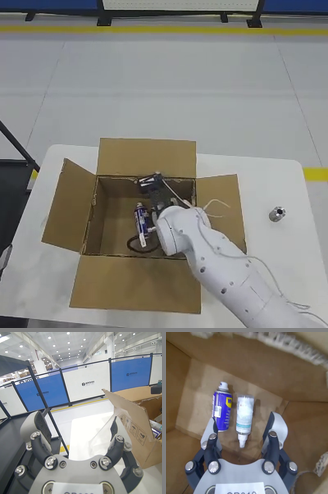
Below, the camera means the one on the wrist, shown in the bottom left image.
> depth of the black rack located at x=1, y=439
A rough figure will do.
~36 centimetres
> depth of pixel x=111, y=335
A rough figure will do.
~364 centimetres
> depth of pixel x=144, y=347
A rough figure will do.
~386 centimetres
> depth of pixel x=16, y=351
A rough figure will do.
~322 centimetres
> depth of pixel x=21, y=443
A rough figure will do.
~29 centimetres
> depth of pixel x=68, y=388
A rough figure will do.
~233 centimetres
